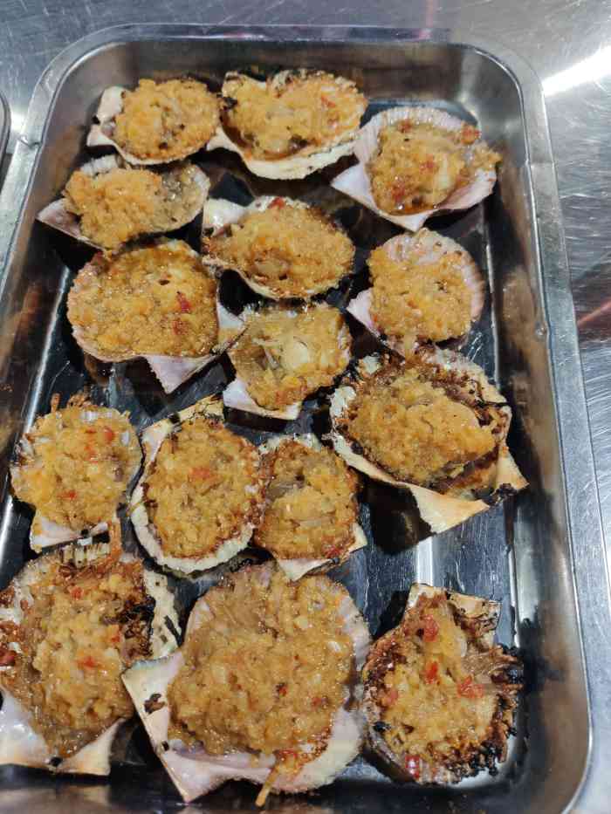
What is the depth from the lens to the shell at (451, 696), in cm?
27.2
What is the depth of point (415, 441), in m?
0.282
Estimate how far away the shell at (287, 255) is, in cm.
36.5
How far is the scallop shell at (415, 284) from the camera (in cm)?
32.9
